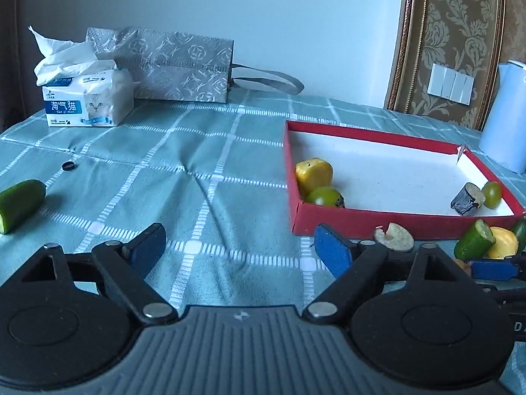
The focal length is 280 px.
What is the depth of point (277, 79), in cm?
58.8
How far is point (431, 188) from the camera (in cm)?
30.8
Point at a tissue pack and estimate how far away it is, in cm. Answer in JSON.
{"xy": [90, 100], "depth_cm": 36.2}
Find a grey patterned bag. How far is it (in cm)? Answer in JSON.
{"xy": [167, 64], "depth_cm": 48.1}
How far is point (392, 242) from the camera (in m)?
0.180
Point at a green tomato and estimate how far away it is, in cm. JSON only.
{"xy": [324, 195], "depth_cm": 23.1}
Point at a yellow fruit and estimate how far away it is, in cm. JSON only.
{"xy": [313, 173], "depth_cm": 25.3}
